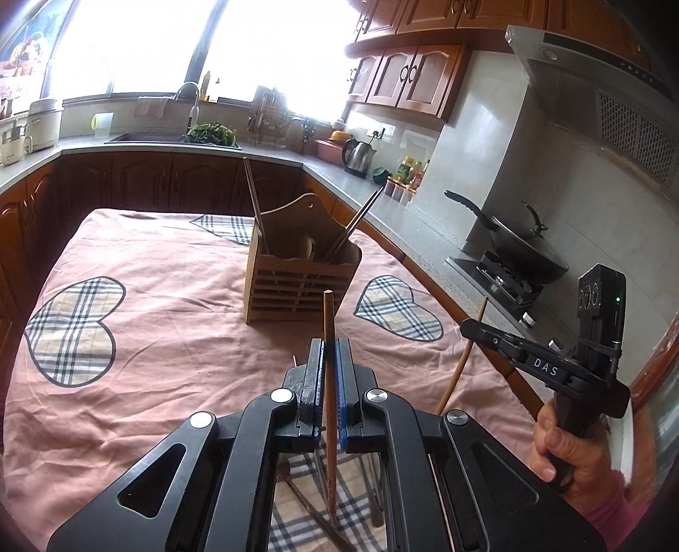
Along the optical axis, what's the offset from the wok at <522, 250> to the kettle at <359, 156>?
=> 92.2 cm
Along the optical axis, what's the offset from the pink cloth at <170, 340> to the spot at <429, 286>?
=> 36.9 cm
Along the optical axis, what's the offset from the spot at <179, 373> to the counter at <382, 212>?
=> 68.4 cm
Along the optical axis, what's the offset from the spot at <312, 293> to the spot at <157, 112>?
=> 82.8 cm
In terms of depth, which comes first from the camera: the spot at <498, 161> or the slatted wooden utensil holder at <297, 275>?
=> the slatted wooden utensil holder at <297, 275>
